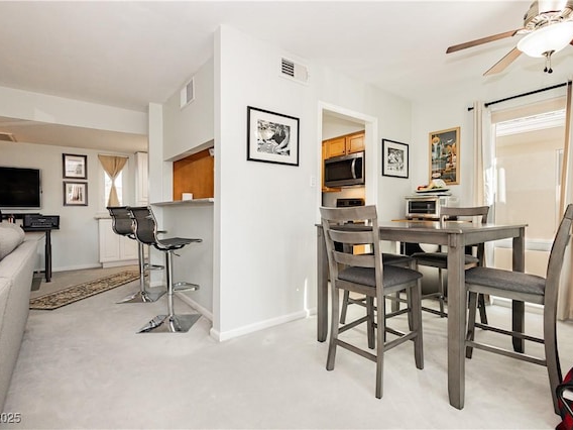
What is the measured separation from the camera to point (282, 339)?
97.1 inches

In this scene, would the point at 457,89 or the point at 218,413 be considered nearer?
the point at 218,413

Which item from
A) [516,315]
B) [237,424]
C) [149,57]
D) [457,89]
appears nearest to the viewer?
[237,424]

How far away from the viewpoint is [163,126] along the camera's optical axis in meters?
4.23

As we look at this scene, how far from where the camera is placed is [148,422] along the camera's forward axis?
1504mm

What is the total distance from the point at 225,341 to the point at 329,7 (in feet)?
8.65

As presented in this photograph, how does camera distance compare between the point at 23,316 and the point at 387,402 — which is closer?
the point at 387,402

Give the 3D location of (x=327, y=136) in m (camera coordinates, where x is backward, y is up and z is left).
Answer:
(-4.77, 1.20, -0.63)

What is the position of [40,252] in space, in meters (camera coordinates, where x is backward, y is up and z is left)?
(-5.16, -0.63, 4.08)

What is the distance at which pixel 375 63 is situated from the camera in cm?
315

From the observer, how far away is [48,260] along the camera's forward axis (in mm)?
4531

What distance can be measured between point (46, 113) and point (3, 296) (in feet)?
11.9

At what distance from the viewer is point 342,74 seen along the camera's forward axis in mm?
3387

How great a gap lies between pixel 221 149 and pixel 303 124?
3.10 feet

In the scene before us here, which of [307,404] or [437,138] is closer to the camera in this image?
[307,404]

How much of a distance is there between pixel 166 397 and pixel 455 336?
62.5 inches

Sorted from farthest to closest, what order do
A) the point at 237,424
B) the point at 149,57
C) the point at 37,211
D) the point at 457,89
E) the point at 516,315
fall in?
1. the point at 37,211
2. the point at 457,89
3. the point at 149,57
4. the point at 516,315
5. the point at 237,424

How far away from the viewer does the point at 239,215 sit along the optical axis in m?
2.59

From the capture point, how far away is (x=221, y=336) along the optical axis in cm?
245

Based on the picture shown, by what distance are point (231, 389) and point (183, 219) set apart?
231 cm

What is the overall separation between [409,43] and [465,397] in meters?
2.75

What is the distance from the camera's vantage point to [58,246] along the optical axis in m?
5.36

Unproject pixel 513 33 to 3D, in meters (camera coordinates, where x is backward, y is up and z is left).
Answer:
(-2.02, 1.18, -1.48)
